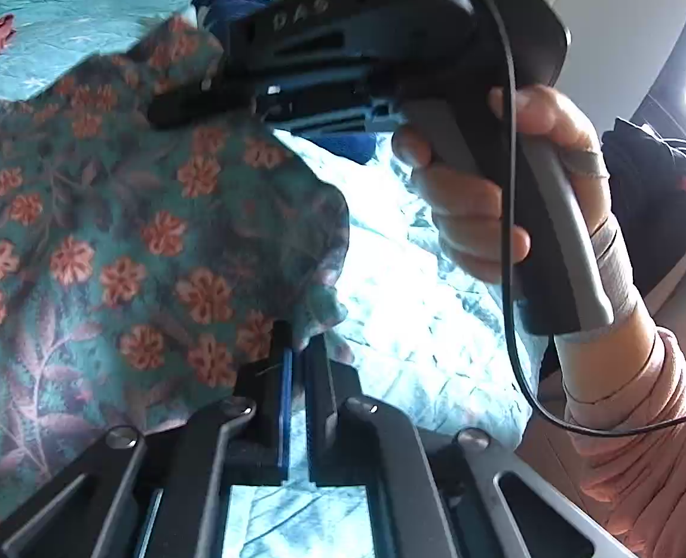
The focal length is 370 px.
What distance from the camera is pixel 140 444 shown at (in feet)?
0.208

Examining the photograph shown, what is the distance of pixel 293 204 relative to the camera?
0.508ft

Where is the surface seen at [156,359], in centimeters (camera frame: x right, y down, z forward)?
(-7.1, 3.3, 12.8)

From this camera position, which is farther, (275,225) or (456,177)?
(275,225)

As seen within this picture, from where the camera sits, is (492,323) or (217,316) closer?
(217,316)

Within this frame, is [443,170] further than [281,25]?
Yes

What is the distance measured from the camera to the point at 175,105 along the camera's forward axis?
14.4 cm

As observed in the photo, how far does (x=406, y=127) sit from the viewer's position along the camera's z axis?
0.128m

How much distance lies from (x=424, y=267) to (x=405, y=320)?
0.222 feet

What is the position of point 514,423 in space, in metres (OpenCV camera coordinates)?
(0.132, 0.111, 0.245)

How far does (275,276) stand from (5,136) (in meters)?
0.185

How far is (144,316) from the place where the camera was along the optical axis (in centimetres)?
13.1

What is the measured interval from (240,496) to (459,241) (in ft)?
0.460

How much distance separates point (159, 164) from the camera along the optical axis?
14.9cm

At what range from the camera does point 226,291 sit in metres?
0.143

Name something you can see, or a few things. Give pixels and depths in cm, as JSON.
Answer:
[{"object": "floral garment", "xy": [85, 234], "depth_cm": 12.8}]

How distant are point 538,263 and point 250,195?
0.397 ft

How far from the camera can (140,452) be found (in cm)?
6.1
